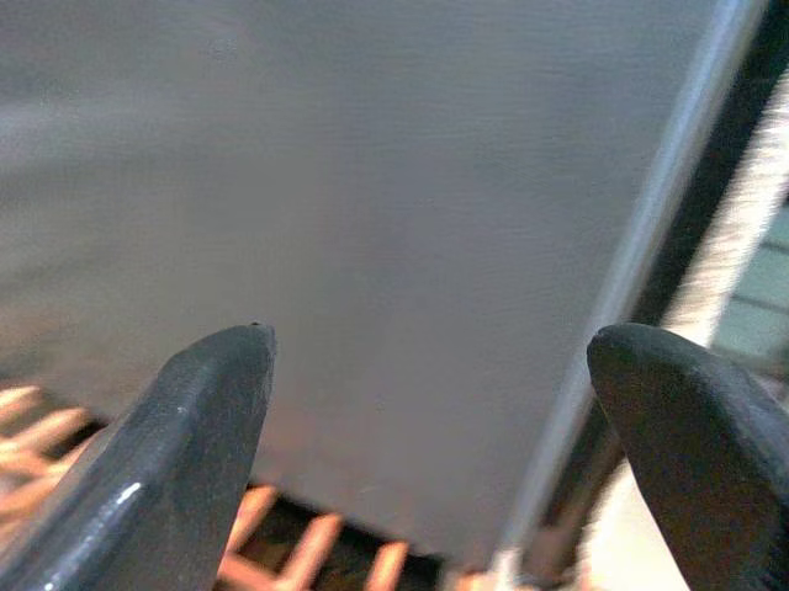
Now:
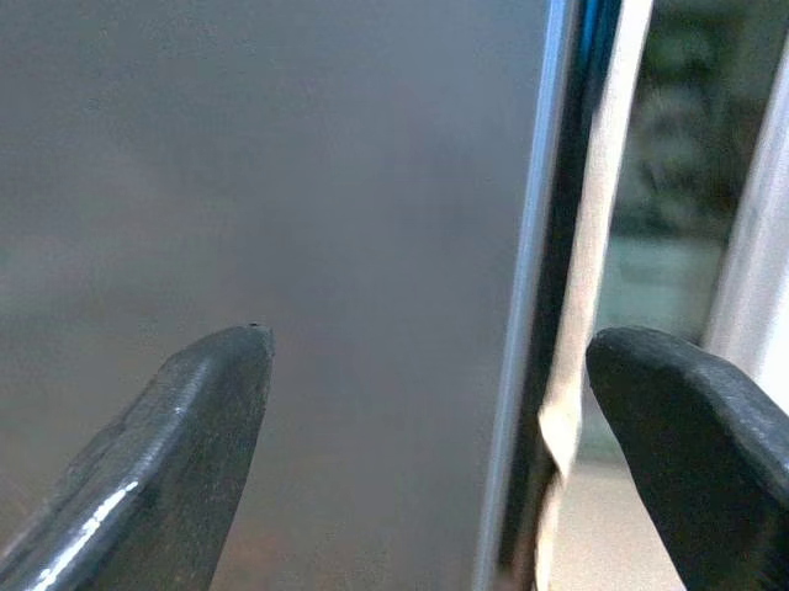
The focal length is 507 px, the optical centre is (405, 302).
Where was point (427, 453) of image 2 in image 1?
[482, 382]
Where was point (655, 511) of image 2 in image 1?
on the gripper
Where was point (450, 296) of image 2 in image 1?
[551, 197]
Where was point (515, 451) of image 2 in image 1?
[589, 403]
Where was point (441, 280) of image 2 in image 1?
[544, 175]
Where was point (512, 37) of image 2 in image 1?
out of view
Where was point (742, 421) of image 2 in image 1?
on the gripper
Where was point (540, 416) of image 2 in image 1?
hidden
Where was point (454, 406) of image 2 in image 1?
[526, 335]
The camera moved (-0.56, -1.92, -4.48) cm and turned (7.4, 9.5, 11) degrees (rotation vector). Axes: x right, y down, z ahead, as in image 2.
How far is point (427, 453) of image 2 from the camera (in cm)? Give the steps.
Same point in image 1: (482, 382)
Lens distortion: small
Corrected for the turn = (482, 382) rotated by (-7.4, -9.5, -11) degrees = (419, 441)
Parallax in y = 441 - 453 = -12 px
Pixels from centre = 441 - 302 = 139 px
Depth = (focal length * move down - pixels from centre * move ahead) / parallax = (507 * (-1.92) - 139 * (-4.48)) / (-12) = (-973.44 - (-622.72)) / (-12) = -350.72 / (-12) = 29.2 cm
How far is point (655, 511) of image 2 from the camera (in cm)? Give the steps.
Same point in image 1: it moves with the camera, so can't triangulate
Depth: about 8.0 cm
